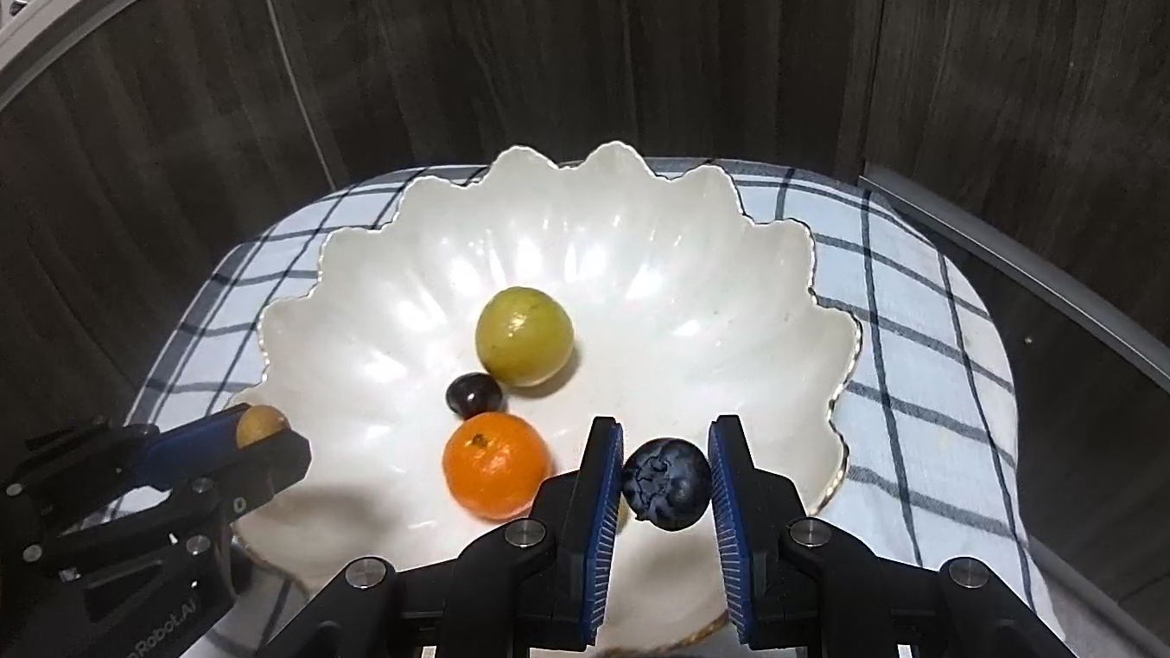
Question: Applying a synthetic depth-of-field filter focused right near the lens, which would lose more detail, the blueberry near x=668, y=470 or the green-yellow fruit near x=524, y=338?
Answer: the green-yellow fruit

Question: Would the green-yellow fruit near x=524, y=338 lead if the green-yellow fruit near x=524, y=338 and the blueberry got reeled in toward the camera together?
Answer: no

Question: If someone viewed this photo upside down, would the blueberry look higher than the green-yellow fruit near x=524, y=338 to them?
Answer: yes

